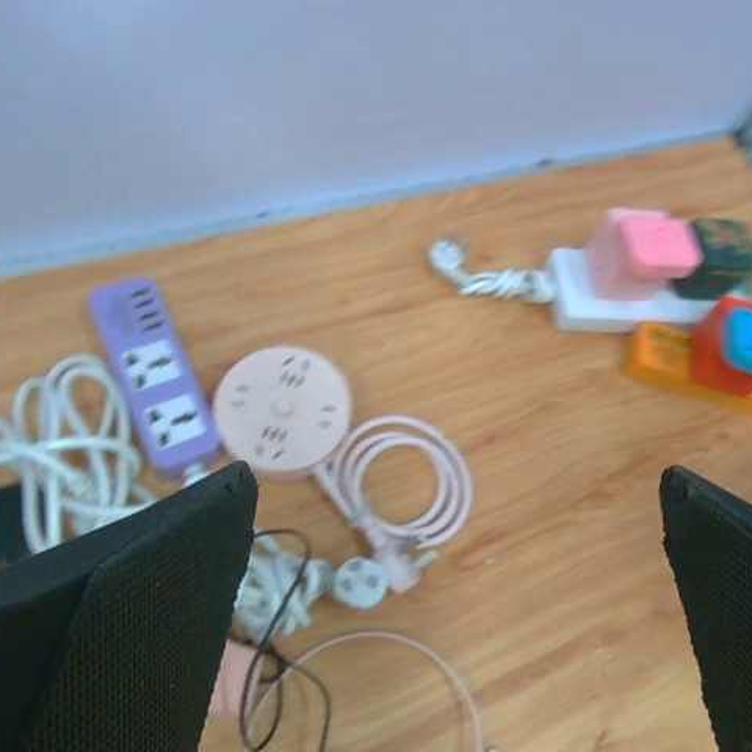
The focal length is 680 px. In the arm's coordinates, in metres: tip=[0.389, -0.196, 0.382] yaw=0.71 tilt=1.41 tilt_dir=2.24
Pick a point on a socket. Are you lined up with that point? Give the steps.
Socket: at (129, 309)
Going straight down, the gripper lands at: (339, 676)
Offset right in the picture ≈ -0.187 m
Offset up in the picture ≈ 0.245 m
Picture right, in the arm's axes = (cos(yaw), sin(yaw)) = (cos(0.71), sin(0.71)) = (0.758, 0.652)
Picture up, in the arm's axes = (-sin(yaw), cos(yaw)) = (-0.652, 0.758)
Move = offset right × picture right + offset up × picture up = -0.187 × (0.758, 0.652) + 0.245 × (-0.652, 0.758) = (-0.301, 0.064) m
New position = tip + move = (0.389, -0.196) + (-0.301, 0.064) = (0.088, -0.132) m
Distance to move = √((-0.301)² + 0.064²) = 0.308 m
Lined up (within 0.02 m)? 0.308 ≥ 0.02, so no
